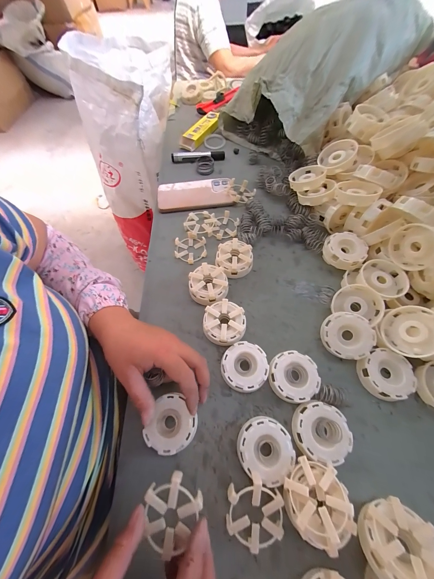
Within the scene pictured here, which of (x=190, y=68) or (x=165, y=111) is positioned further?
(x=190, y=68)

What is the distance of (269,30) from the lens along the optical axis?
117.8cm

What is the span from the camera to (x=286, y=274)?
380 millimetres

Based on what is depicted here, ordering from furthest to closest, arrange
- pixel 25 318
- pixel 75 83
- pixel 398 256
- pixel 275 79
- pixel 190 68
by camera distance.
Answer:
pixel 190 68
pixel 75 83
pixel 275 79
pixel 398 256
pixel 25 318

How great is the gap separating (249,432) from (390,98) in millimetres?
642

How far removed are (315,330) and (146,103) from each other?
63.2 cm

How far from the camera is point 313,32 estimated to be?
0.420 metres

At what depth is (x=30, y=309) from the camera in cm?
21.2

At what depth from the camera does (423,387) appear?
11.29 inches

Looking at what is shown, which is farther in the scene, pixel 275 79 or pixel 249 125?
pixel 249 125

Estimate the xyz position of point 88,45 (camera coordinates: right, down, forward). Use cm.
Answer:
(-33.9, -64.3, 55.7)

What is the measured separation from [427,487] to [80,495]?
1.311 feet

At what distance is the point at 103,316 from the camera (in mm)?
272

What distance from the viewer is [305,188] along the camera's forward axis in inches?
16.26

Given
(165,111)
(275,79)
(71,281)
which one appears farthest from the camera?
(165,111)

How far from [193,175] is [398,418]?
1.911 ft

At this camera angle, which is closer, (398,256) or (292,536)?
(292,536)

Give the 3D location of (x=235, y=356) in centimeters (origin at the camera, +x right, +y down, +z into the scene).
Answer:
(2.6, 9.5, 30.1)

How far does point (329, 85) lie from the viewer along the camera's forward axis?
1.405 ft

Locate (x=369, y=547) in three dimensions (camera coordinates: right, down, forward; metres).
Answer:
(0.151, 0.255, 0.208)

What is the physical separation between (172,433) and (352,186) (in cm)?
48.4

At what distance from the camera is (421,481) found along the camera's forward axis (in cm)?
25.1

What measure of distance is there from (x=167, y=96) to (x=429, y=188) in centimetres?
74.3
